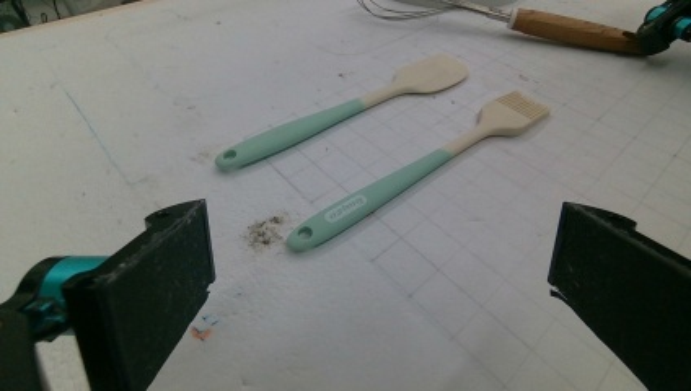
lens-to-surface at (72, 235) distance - 18cm
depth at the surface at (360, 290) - 16cm
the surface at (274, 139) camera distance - 22cm
